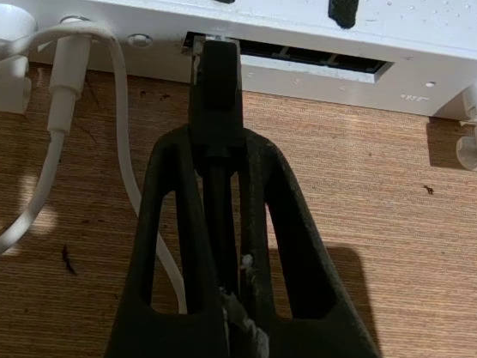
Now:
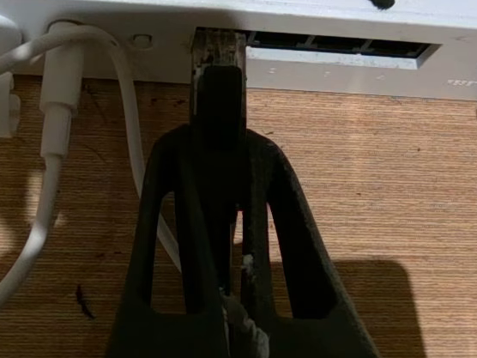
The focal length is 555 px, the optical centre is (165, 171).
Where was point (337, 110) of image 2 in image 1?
[302, 114]
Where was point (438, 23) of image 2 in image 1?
[391, 44]
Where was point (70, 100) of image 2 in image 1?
[76, 85]
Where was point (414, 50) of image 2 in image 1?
[373, 66]
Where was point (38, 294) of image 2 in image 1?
[30, 251]
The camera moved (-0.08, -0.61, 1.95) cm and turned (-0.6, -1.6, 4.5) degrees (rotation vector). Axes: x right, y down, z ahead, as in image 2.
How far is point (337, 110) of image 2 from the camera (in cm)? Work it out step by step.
Same point in image 1: (302, 114)
Lens distortion: small
With the camera's turn undone = (302, 114) rotated by (0.6, 1.6, -4.5) degrees = (314, 96)
Parallax in x = 314 - 337 = -23 px
Pixels from centre = 314 - 165 = 149 px
Depth = (focal length * move right - pixels from centre * move ahead) / parallax = (555 * (-0.08) - 149 * 1.95) / (-23) = (-44.4 - 290.55) / (-23) = -334.95 / (-23) = 14.6 cm
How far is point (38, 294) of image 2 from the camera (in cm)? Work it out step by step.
Same point in image 1: (30, 251)
Lens distortion: small
With the camera's turn undone = (30, 251) rotated by (0.6, 1.6, -4.5) degrees = (53, 254)
Parallax in y = 254 - 294 = -40 px
Pixels from centre = 254 - 171 = 83 px
Depth = (focal length * move down - pixels from centre * move ahead) / parallax = (555 * (-0.61) - 83 * 1.95) / (-40) = (-338.55 - 161.85) / (-40) = -500.4 / (-40) = 12.5 cm
